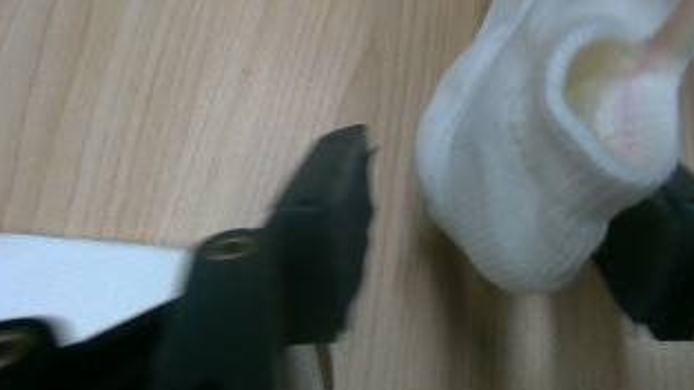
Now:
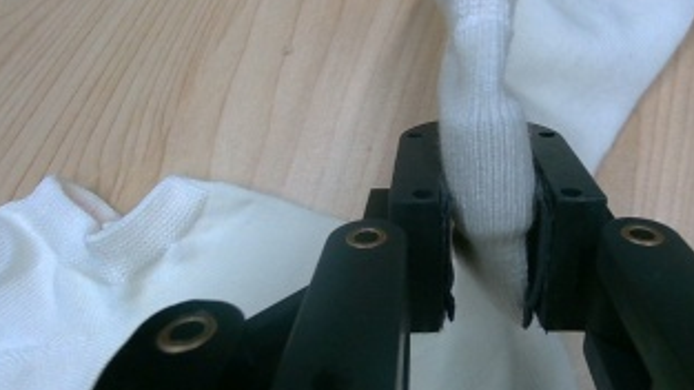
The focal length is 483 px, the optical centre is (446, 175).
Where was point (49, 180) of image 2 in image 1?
out of view
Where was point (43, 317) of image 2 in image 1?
out of view
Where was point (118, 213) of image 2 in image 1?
out of view
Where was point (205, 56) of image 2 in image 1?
out of view
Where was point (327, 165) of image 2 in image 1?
[76, 188]
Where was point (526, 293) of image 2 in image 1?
on the gripper
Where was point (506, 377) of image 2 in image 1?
hidden
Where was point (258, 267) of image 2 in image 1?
[6, 309]
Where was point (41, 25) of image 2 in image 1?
out of view
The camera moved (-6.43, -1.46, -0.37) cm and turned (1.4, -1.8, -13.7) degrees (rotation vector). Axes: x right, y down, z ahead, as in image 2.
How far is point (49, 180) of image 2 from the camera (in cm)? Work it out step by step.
In image 1: out of view, so can't triangulate
Estimated depth ≈ 13.5 cm
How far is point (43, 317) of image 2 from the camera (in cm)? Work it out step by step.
In image 1: out of view, so can't triangulate
Estimated depth ≈ 12.8 cm
